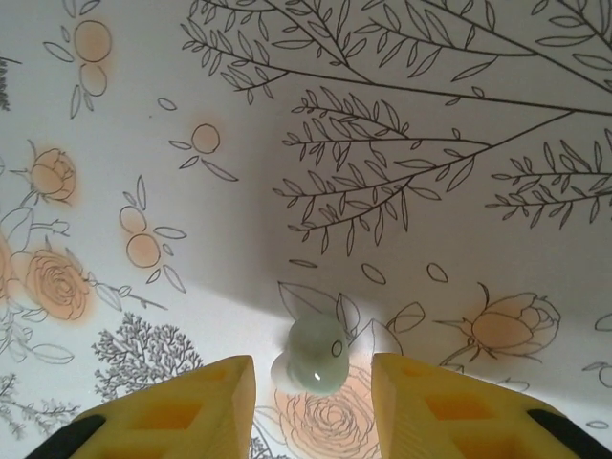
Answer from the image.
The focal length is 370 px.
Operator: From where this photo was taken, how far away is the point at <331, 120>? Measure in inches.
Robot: 3.6in.
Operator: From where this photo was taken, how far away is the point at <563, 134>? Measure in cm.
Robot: 7.7cm.
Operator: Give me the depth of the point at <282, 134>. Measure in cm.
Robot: 9.5cm.
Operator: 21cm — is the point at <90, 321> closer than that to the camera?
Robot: Yep.
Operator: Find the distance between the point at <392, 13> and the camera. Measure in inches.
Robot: 3.2in.
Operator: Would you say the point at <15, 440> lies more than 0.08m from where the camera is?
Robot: Yep.
